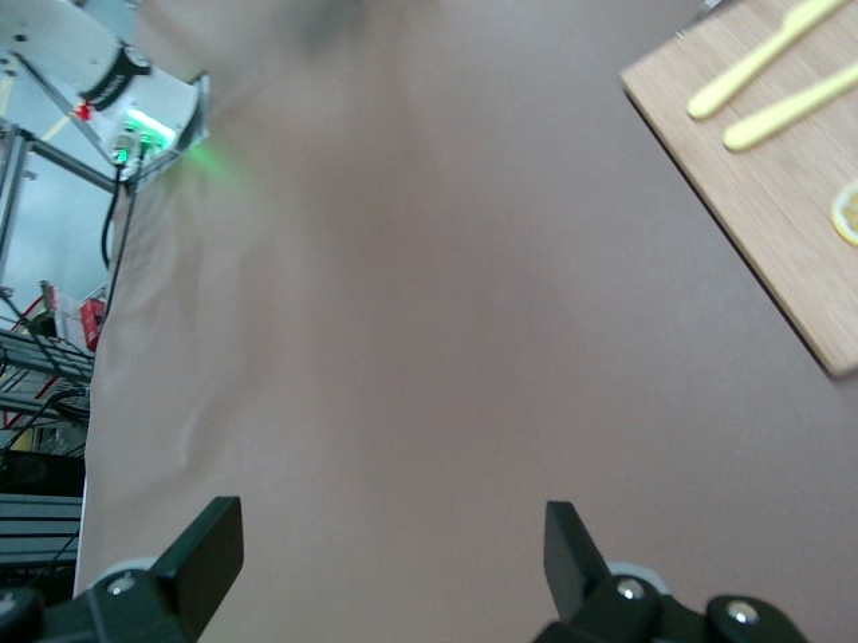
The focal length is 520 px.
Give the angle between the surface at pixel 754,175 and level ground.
2°
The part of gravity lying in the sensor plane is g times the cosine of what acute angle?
53°
